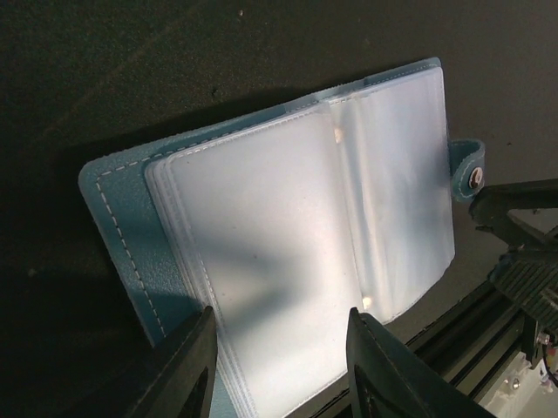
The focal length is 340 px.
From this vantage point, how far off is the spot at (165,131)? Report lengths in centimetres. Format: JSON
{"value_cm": 8.7}
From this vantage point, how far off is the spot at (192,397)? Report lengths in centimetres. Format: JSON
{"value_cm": 7.9}
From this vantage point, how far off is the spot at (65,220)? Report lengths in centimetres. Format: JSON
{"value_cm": 7.6}
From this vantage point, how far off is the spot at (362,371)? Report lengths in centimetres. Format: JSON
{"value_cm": 8.1}
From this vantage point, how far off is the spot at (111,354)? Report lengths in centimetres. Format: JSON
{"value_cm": 8.6}
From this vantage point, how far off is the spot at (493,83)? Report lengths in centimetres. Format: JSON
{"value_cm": 20.2}
